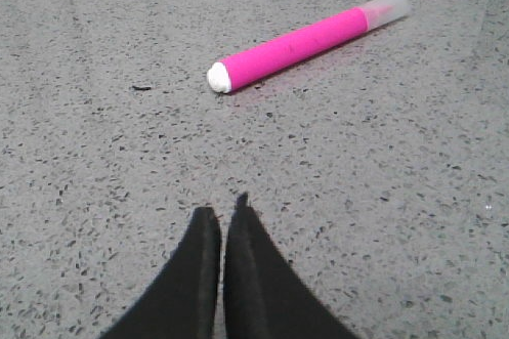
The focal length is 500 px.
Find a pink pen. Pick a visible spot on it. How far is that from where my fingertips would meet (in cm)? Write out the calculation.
Where the fingertips would meet: at (222, 243), depth ~ 11.6 cm
Pink pen: at (240, 69), depth ~ 23.4 cm
Forward = object depth - fingertip depth = 23.4 - 11.6 = 11.8 cm
Right of the fingertips ~ 0.8 cm
Down from the fingertips ~ -4.7 cm
Total distance = sqrt(forward**2 + right**2 + down**2) = sqrt(11.8**2 + 0.8**2 + (-4.7)**2) = 12.7 cm
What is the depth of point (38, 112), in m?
0.239
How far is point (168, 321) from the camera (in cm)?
7.0
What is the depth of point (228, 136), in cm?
21.4
